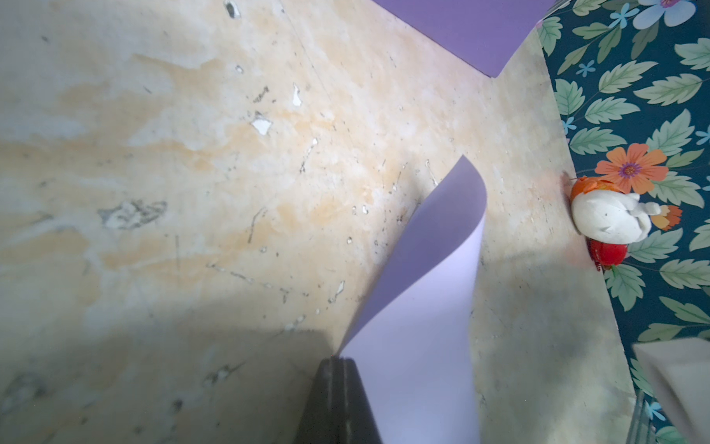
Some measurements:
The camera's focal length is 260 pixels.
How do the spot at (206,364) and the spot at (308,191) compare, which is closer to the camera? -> The spot at (206,364)
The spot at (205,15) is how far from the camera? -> 9.1 cm
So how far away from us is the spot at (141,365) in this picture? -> 6.1 cm
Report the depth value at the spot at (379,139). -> 14.3 cm
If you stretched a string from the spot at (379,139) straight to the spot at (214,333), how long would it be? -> 11.4 cm
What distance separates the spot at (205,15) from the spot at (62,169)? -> 6.8 cm
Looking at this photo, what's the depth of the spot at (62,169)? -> 5.9 cm
